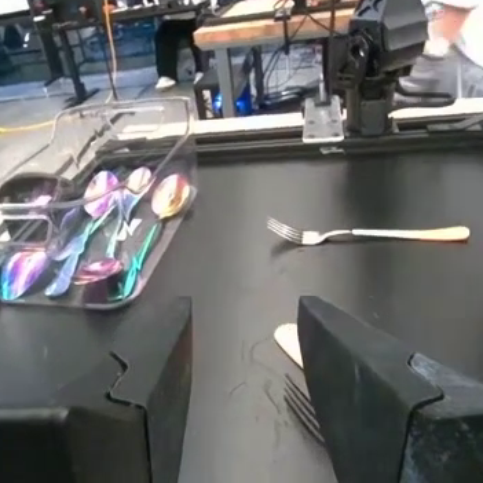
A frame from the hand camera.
Of the dark fork seen at (297, 399) and the iridescent spoon seen at (73, 249), how many sit further right in the photo than the iridescent spoon seen at (73, 249): none or one? one
Would a block dropped immediately to the image-right of the iridescent spoon seen at (73, 249) crowd the space between the iridescent spoon seen at (73, 249) and the dark fork seen at (297, 399)? yes
